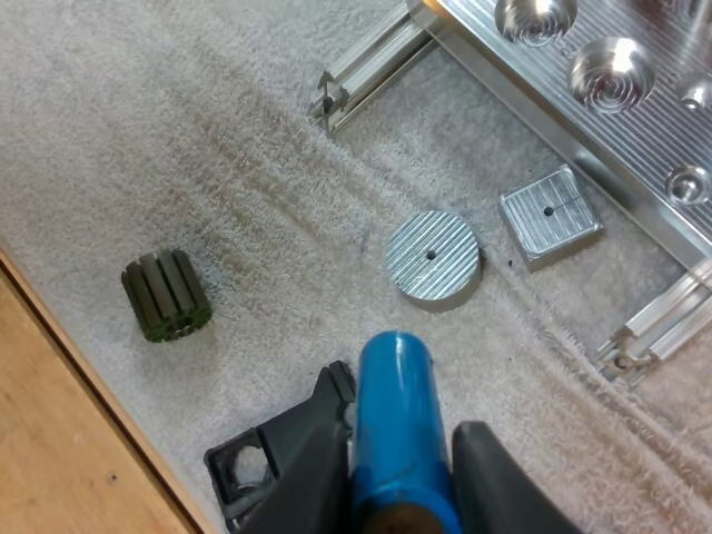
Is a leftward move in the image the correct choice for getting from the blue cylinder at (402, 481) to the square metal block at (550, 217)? no
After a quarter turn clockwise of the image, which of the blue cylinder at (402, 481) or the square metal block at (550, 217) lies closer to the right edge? the square metal block
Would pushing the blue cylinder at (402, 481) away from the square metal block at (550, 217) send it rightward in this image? no
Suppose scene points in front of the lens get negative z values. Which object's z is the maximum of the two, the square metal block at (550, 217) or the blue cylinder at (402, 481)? the blue cylinder
